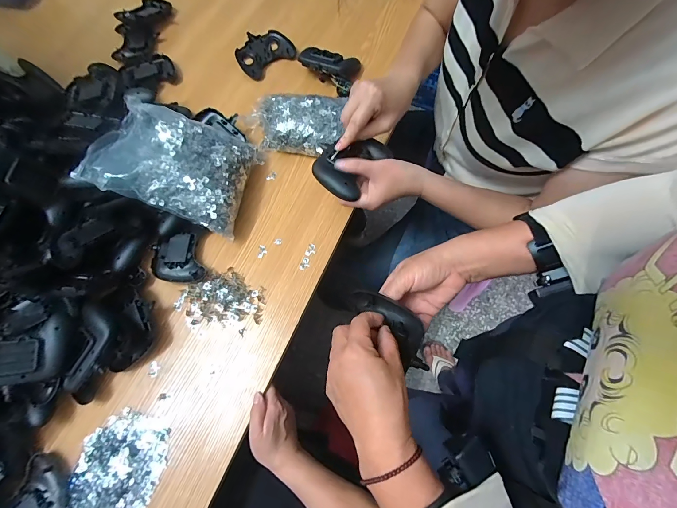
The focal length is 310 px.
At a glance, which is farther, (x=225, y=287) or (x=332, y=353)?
(x=225, y=287)

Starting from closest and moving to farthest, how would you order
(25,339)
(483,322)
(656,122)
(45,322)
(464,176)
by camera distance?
(656,122), (25,339), (45,322), (464,176), (483,322)

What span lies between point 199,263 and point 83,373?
219 millimetres

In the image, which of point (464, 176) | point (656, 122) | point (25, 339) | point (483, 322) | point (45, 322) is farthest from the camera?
point (483, 322)

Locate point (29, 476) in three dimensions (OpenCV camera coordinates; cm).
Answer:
(-43.1, 31.1, 43.3)

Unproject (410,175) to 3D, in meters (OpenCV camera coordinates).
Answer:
(0.104, -0.113, 0.450)

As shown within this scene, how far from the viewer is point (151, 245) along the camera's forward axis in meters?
0.530

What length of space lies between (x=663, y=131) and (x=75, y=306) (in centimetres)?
74.4

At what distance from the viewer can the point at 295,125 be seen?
547 millimetres

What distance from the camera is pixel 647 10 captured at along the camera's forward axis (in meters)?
0.264

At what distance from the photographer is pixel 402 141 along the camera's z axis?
917mm

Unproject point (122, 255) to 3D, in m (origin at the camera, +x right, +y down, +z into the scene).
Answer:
(-0.353, 0.003, 0.505)

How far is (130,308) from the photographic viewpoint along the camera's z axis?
496mm

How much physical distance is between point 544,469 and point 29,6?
136.6 cm

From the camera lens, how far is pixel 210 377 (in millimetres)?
472

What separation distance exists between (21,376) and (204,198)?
13.23 inches

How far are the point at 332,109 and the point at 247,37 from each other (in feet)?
0.991

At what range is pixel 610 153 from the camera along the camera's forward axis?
317mm

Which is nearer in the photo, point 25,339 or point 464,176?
point 25,339

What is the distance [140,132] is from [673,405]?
2.108 ft

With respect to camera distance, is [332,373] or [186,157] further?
[186,157]

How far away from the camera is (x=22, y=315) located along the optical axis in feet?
1.546

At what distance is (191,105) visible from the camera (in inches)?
26.36
